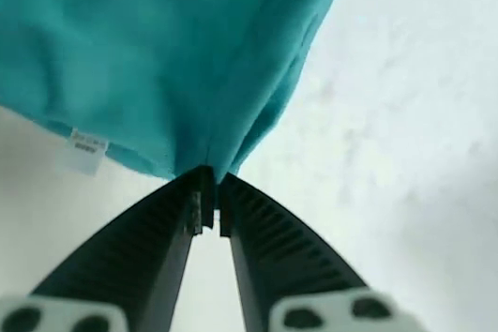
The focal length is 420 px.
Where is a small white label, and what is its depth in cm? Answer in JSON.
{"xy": [84, 149], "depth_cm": 18.6}
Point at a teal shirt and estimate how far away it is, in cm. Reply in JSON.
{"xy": [158, 51], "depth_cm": 16.2}
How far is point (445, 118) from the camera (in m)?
0.18
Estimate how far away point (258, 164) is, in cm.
18.9
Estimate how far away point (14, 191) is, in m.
0.20
